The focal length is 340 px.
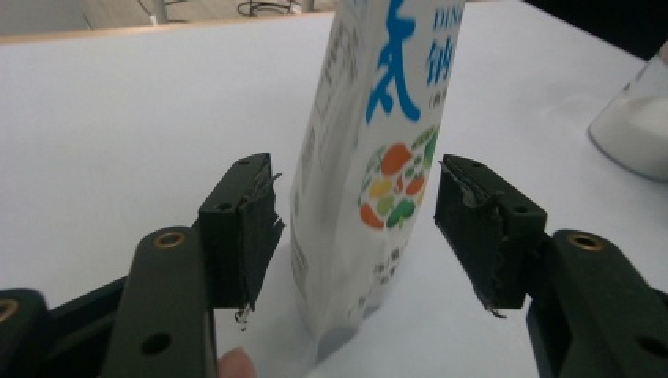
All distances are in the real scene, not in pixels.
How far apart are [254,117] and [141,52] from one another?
4.68 inches

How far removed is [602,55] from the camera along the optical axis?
0.456 meters

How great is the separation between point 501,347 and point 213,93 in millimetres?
240

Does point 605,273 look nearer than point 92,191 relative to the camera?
Yes

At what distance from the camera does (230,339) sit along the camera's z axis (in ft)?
0.460

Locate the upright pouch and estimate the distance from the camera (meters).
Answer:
(371, 158), 0.109 meters

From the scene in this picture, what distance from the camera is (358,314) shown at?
0.142 m

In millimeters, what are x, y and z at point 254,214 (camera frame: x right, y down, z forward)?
(-19, 6, 82)

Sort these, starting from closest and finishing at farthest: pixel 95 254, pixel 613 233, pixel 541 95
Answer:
1. pixel 95 254
2. pixel 613 233
3. pixel 541 95

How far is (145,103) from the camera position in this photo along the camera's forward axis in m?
0.232

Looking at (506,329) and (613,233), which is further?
(613,233)

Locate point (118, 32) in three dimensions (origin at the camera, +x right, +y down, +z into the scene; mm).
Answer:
(-182, -133, 288)

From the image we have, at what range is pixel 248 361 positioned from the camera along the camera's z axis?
0.435ft

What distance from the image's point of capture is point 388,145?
113 mm

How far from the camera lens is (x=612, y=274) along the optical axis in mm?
61

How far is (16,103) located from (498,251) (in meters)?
0.277

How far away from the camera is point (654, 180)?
10.95 inches

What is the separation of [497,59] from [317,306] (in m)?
0.380
